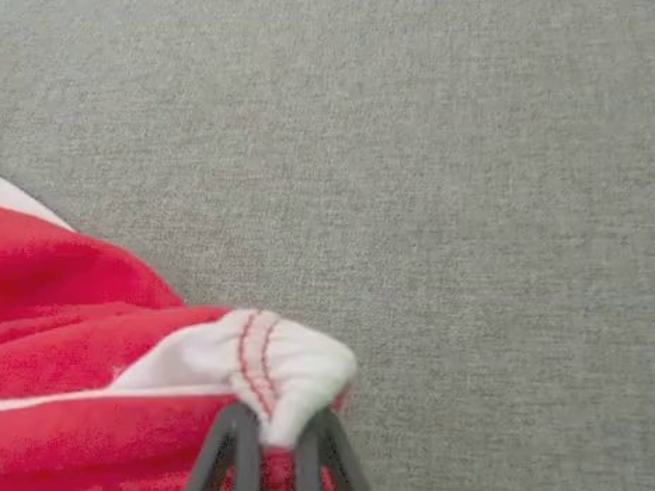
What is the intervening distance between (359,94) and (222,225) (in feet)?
0.219

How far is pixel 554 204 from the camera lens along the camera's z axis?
7.73 inches

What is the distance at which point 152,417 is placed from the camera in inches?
4.57

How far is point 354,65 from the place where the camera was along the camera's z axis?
251mm

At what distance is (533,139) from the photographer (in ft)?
0.701

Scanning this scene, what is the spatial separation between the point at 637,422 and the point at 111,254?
0.135 m

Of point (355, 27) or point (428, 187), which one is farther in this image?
point (355, 27)

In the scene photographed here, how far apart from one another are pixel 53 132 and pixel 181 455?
6.68 inches

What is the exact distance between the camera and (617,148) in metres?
0.207

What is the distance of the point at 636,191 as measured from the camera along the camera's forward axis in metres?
0.196

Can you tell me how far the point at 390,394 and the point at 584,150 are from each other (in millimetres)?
95

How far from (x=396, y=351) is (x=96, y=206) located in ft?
0.360

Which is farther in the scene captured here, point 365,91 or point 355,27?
point 355,27

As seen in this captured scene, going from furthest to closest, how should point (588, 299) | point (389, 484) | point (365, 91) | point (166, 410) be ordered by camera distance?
1. point (365, 91)
2. point (588, 299)
3. point (389, 484)
4. point (166, 410)

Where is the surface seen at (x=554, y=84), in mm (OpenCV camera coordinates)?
(69, -48, 229)

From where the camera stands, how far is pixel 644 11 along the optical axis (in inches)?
9.80

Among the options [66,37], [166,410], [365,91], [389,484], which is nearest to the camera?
[166,410]

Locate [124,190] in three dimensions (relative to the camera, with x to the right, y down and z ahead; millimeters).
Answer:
(-65, -18, 223)

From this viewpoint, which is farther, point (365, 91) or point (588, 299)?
point (365, 91)

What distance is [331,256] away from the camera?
194 millimetres

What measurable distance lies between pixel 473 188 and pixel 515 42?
0.069 meters

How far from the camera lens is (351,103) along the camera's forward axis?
23.6 centimetres

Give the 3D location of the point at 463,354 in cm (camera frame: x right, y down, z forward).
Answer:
(3.3, 2.6, 16.9)
